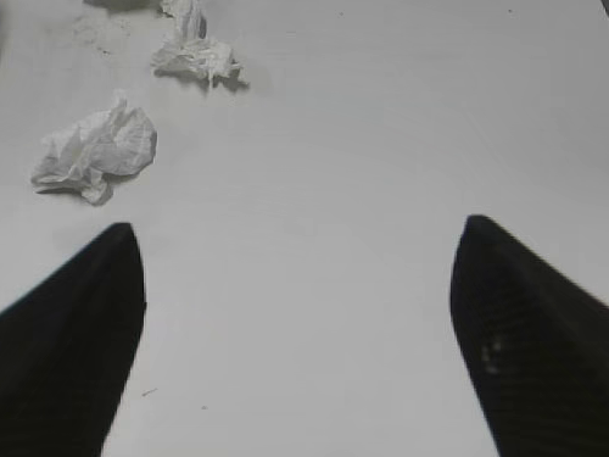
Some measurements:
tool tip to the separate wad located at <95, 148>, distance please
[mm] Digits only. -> 261
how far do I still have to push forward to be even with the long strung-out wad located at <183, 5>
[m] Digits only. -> 0.36
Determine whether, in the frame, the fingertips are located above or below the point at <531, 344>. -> above
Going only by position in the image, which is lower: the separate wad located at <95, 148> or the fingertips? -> the fingertips
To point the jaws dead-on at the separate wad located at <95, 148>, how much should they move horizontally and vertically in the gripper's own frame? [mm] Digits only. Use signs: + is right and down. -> [-117, 74]
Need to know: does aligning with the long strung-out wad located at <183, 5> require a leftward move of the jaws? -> yep
